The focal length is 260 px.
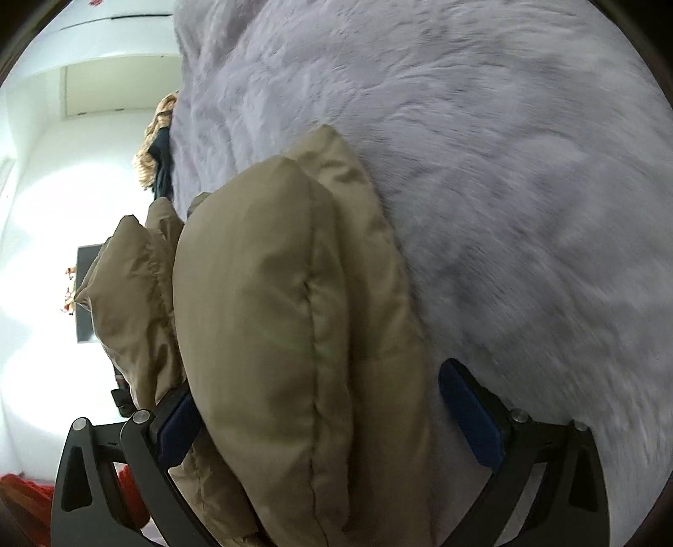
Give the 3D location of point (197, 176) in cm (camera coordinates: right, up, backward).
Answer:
(-33.3, 26.9, -53.4)

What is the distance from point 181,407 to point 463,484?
12.5cm

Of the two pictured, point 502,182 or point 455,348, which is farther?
point 455,348

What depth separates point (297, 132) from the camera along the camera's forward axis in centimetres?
18.1

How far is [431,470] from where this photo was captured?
0.319 ft

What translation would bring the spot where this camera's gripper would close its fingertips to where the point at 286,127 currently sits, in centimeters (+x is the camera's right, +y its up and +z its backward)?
(-4.2, 17.7, -6.6)

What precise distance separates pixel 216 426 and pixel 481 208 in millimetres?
116

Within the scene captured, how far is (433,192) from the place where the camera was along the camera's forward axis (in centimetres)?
9.6

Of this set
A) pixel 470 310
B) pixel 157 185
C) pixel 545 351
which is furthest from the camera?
pixel 157 185

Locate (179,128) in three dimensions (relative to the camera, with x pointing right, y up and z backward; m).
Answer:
(-0.548, 0.563, -0.682)

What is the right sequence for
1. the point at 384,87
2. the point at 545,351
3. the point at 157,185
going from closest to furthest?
the point at 545,351 → the point at 384,87 → the point at 157,185

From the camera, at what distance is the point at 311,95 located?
0.163 meters

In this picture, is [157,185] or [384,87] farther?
[157,185]

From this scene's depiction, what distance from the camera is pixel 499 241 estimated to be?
7.5cm

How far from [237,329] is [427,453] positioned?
99mm

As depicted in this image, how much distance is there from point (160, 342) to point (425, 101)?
0.519 feet

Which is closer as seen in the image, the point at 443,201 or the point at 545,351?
the point at 545,351

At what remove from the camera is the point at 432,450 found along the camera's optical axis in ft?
0.323

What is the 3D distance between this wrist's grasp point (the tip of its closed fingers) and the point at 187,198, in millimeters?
678

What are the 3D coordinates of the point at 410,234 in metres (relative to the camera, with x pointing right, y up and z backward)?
(0.034, 0.022, -0.108)

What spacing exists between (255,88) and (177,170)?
2.269 ft

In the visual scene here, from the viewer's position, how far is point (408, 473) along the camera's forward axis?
3.58 inches

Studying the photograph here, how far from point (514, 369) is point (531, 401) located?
14 mm

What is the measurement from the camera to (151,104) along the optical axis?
1.749 m

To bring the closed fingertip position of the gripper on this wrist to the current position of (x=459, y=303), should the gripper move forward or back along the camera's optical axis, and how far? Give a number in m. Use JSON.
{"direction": "back", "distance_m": 0.038}

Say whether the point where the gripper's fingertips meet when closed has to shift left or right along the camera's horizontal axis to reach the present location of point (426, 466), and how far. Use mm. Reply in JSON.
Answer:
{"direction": "right", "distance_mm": 43}

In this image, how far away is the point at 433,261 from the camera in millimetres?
100
